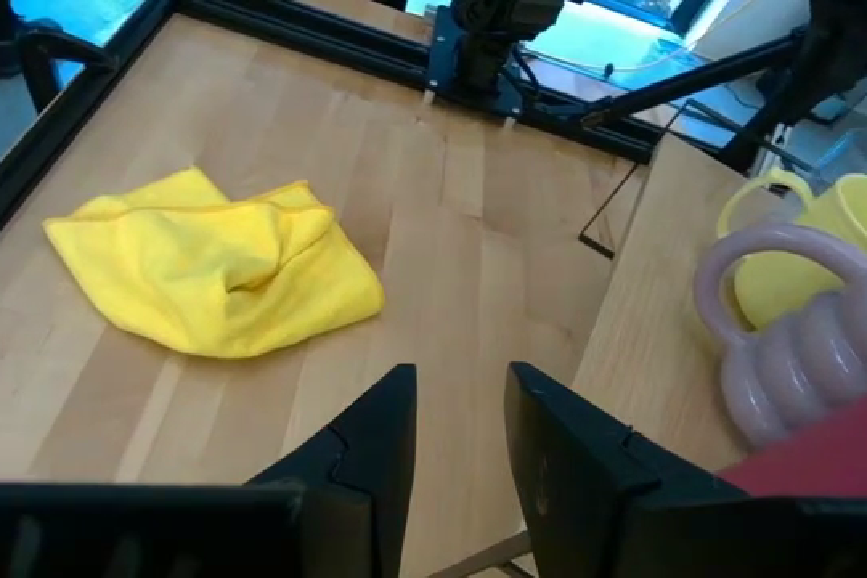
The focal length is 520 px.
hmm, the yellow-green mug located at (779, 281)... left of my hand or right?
right
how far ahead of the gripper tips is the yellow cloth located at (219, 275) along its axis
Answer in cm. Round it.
24
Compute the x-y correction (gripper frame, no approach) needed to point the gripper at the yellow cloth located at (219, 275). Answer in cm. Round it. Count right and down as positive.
[-14, 5]
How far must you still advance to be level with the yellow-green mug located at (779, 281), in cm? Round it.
19
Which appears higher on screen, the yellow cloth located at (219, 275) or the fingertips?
the yellow cloth located at (219, 275)
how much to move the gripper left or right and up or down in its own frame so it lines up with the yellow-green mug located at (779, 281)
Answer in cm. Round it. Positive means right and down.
[20, 4]
